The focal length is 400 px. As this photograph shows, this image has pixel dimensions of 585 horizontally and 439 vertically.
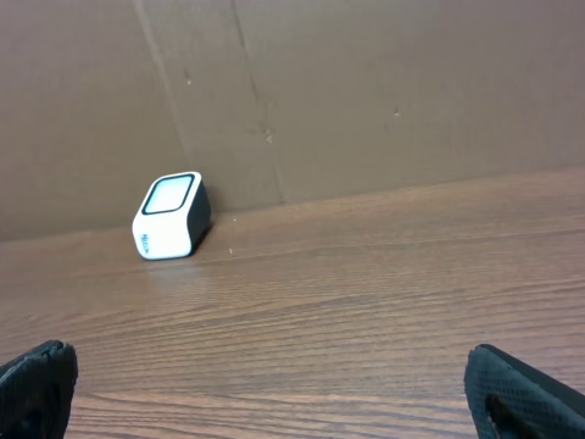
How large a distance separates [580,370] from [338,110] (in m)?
0.422

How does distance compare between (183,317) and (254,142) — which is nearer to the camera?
(183,317)

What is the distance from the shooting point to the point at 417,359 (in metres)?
0.322

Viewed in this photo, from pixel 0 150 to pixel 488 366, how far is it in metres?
0.897

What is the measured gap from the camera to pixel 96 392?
1.185 ft

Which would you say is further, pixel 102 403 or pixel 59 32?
pixel 59 32

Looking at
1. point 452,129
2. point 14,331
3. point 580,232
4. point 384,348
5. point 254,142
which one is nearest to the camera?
point 384,348

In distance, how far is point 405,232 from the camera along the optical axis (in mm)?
502

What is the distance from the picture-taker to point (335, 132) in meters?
0.597

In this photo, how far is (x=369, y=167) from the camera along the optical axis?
61.4cm

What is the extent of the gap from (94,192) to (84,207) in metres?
0.048

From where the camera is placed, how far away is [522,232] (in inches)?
17.66

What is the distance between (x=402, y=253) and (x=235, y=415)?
258 millimetres

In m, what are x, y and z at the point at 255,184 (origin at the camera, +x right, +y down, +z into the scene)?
(-0.063, -0.058, 0.663)

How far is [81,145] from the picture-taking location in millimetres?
690

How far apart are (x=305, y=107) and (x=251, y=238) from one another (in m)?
0.209

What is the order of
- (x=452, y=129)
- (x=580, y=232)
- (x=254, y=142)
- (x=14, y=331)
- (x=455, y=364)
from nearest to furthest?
1. (x=455, y=364)
2. (x=580, y=232)
3. (x=14, y=331)
4. (x=452, y=129)
5. (x=254, y=142)

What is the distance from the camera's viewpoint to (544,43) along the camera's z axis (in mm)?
498

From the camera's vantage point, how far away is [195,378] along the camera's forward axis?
1.154ft

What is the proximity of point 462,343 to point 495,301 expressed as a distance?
0.205ft

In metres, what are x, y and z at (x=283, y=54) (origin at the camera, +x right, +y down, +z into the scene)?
(-0.013, -0.234, 0.557)

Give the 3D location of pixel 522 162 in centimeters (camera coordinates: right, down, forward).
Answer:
(32.7, -8.1, 57.2)

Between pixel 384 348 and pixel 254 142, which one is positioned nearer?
pixel 384 348
